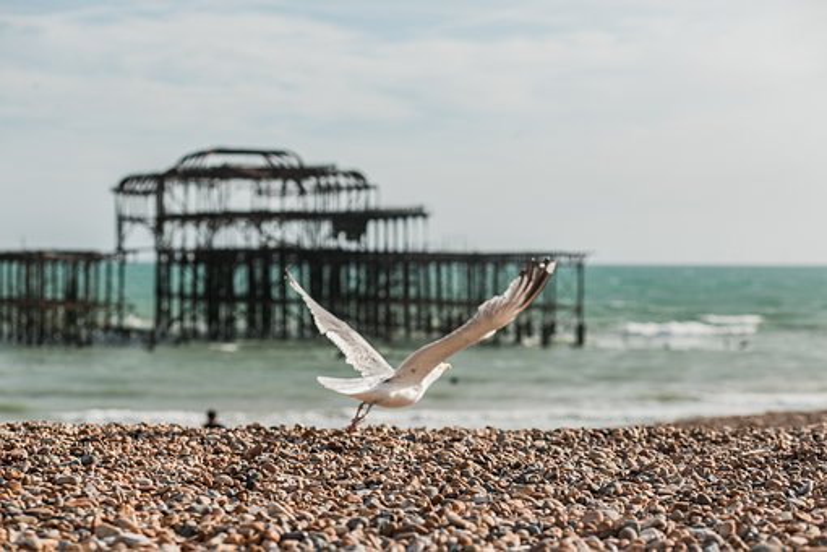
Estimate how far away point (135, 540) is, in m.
8.031
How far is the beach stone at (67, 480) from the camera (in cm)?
1000.8
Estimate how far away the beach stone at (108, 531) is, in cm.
819.5
